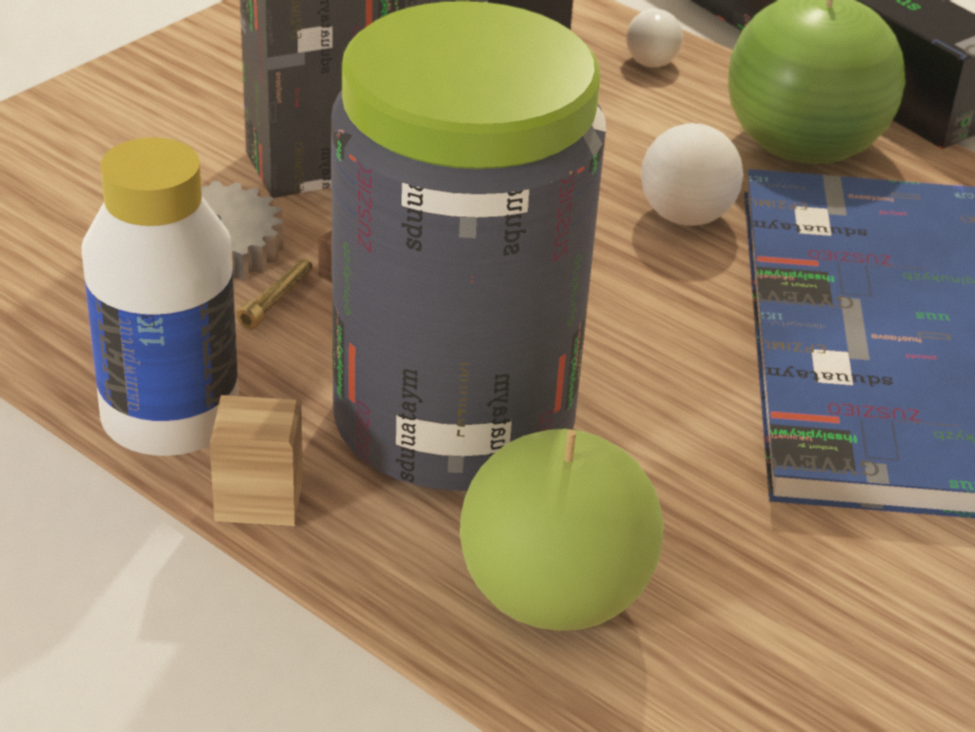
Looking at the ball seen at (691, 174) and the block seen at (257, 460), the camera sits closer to the block.
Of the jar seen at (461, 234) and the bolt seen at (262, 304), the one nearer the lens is the jar.
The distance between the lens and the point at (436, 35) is 54 cm.
